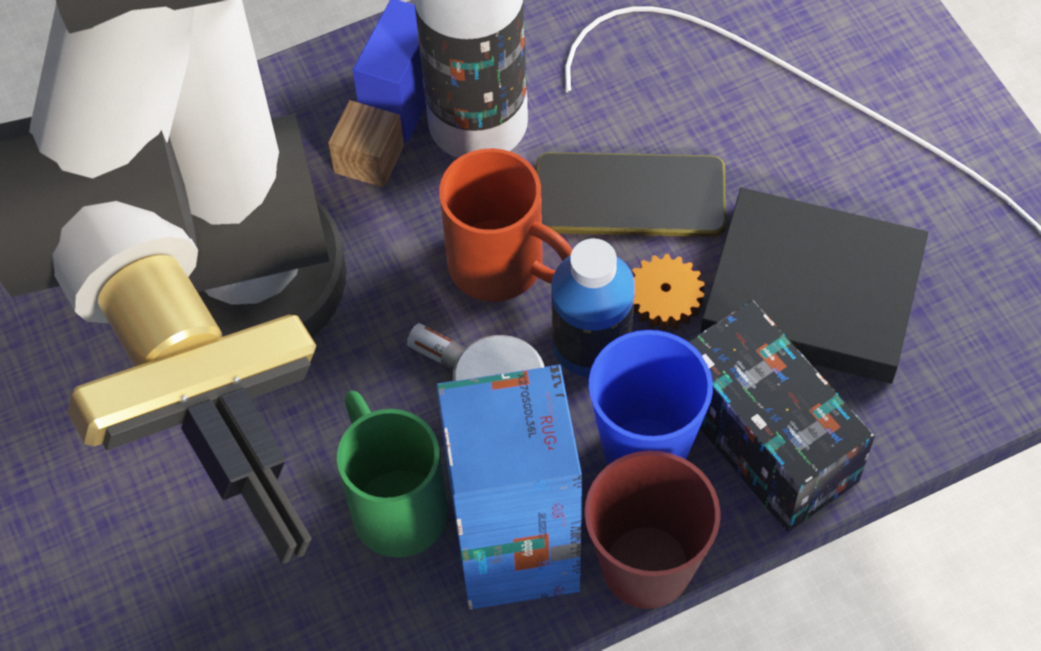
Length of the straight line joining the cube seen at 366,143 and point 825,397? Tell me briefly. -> Just about 0.39 metres.
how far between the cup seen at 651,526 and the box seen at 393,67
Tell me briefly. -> approx 0.38 metres
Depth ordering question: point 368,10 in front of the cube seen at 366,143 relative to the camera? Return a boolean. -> False
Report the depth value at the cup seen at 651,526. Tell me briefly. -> Estimated at 1.24 metres.
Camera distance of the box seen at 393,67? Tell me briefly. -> The depth is 1.34 metres.
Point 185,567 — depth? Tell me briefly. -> 1.24 metres, roughly.
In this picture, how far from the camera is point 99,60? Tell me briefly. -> About 1.03 metres from the camera.
